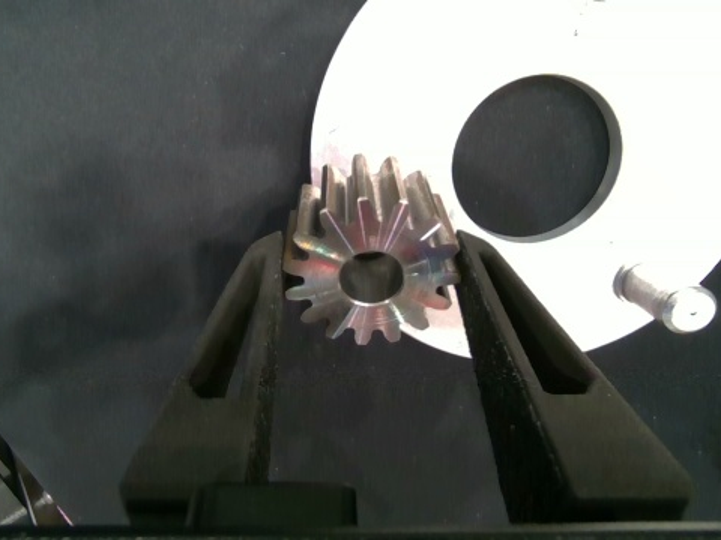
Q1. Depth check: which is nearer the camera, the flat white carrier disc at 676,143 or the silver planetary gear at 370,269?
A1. silver planetary gear

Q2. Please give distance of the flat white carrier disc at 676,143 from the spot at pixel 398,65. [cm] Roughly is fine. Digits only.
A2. 9

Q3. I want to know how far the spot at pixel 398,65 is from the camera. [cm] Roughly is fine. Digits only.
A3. 14

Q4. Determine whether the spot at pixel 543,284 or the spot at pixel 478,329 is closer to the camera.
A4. spot at pixel 478,329

